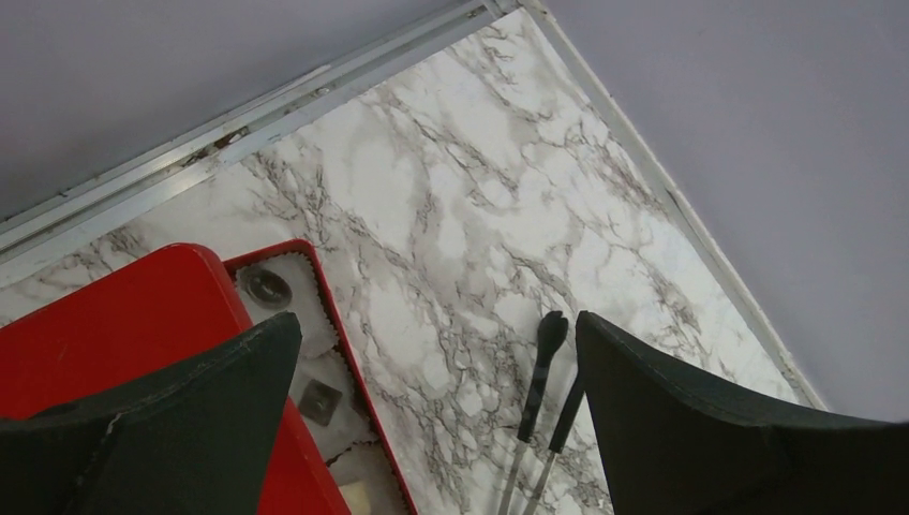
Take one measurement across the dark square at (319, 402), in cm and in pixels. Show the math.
Actual size ≈ 2.6 cm
Edge pixels: (304, 395), (334, 410)
Size in the image = sqrt((334 - 304)^2 + (410 - 395)^2) = 34 px
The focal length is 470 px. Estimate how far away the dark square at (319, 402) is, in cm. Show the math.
Distance = focal length * actual size / size in the image = 470 * 2.6 / 34 = 35.9 cm
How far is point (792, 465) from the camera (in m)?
0.055
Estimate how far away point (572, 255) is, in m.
0.500
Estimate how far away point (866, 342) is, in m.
0.536
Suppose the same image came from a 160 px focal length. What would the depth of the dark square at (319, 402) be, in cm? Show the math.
Distance = focal length * actual size / size in the image = 160 * 2.6 / 34 = 12.2 cm
